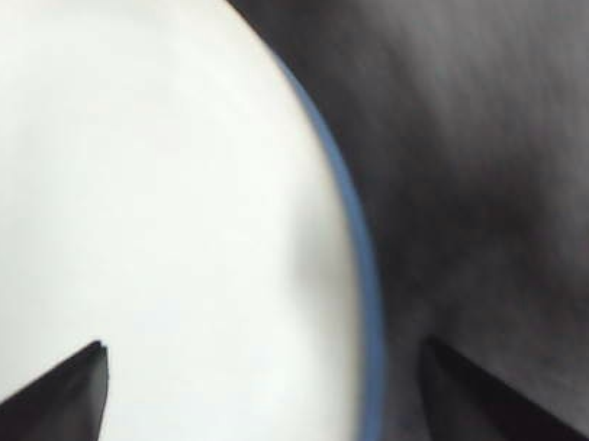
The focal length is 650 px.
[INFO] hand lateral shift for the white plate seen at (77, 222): left 5.8cm
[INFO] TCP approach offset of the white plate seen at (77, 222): 8.4cm
